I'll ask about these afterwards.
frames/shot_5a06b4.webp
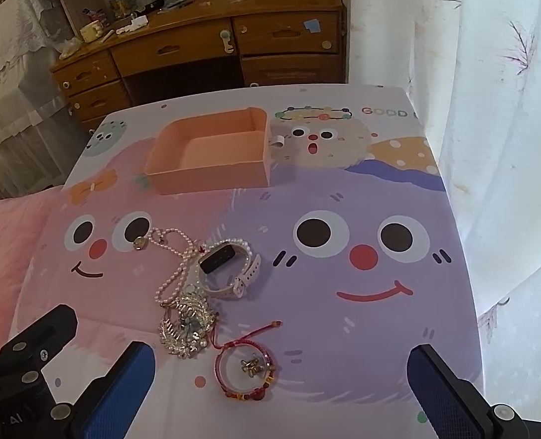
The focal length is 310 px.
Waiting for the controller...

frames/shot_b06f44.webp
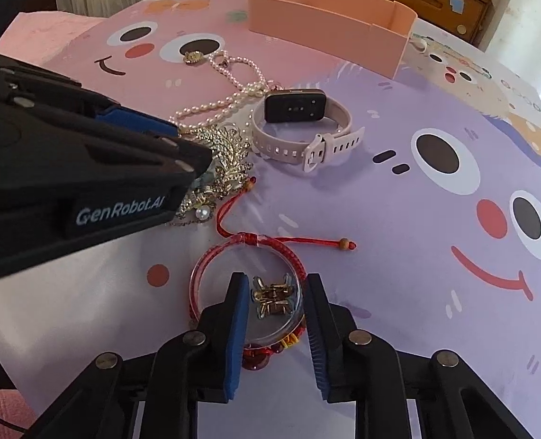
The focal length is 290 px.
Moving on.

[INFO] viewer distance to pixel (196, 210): 16.0 cm
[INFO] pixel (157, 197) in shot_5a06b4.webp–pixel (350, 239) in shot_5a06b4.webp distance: 28.8 cm
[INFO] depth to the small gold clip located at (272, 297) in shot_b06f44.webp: 13.4 cm
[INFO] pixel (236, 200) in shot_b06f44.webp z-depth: 16.8 cm
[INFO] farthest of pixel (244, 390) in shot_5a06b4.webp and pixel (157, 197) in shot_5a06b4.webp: Pixel (157, 197) in shot_5a06b4.webp
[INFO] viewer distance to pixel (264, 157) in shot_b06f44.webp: 18.5 cm
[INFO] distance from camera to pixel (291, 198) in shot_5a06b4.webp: 40.4 cm
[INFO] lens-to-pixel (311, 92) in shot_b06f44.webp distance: 18.3 cm
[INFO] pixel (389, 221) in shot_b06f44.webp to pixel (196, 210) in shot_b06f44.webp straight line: 11.4 cm
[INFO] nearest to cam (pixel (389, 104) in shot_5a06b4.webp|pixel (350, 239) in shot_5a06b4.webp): Pixel (350, 239) in shot_5a06b4.webp
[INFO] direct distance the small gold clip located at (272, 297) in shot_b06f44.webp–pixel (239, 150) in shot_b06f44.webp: 9.2 cm
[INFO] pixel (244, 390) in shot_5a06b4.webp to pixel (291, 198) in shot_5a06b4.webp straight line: 24.5 cm
